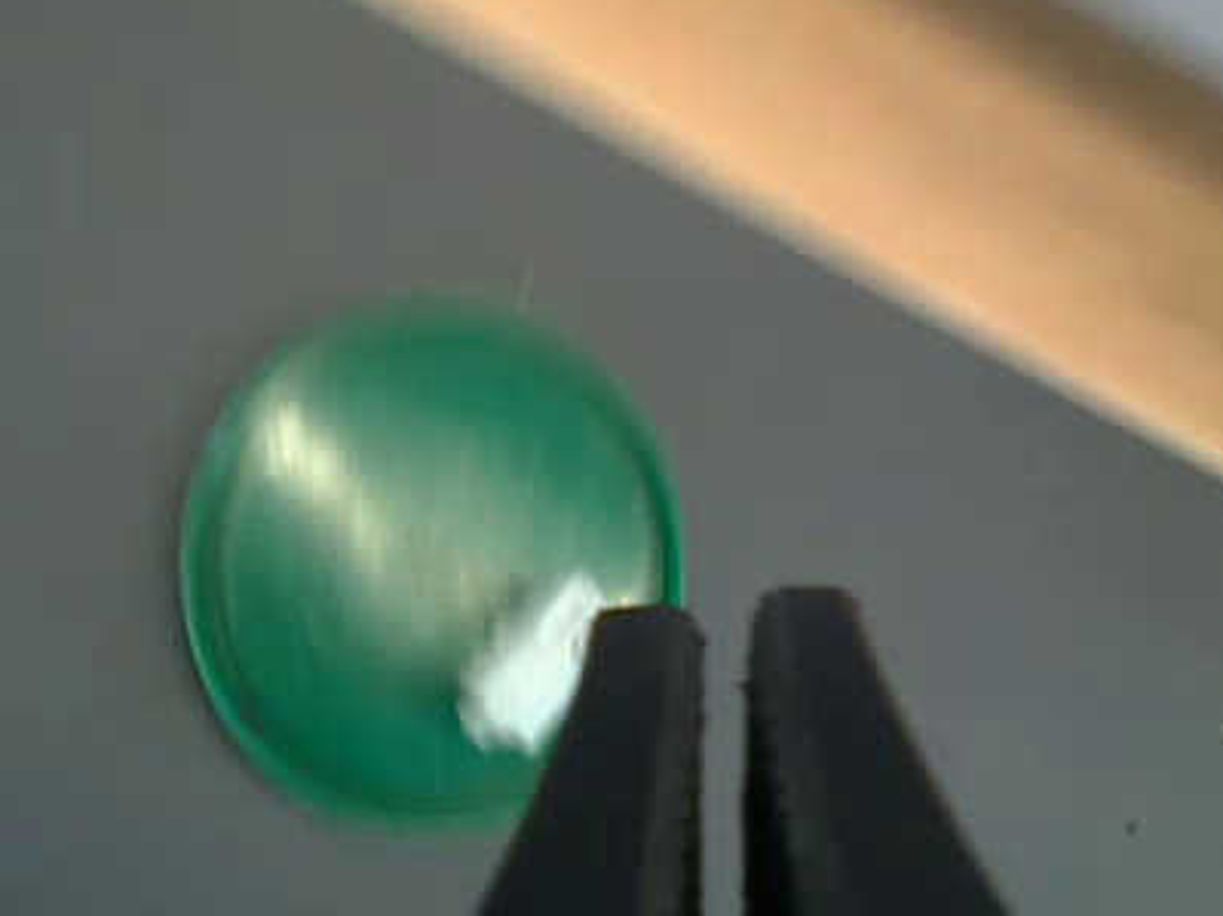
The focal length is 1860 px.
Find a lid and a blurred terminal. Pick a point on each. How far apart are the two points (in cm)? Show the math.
Lid: pixel (369, 519), depth ≈ 32.6 cm
Blurred terminal: pixel (531, 663), depth ≈ 32.5 cm
Difference in the image plane ≈ 3.8 cm
Depth difference = 32.6 − 32.5 = 0.1 cm
Distance = √(difference in the image plane² + depth difference²) = √(3.8² + 0.1²) = 3.8 cm
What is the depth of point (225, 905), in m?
0.312
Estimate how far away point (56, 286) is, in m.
0.322
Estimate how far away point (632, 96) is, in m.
0.352
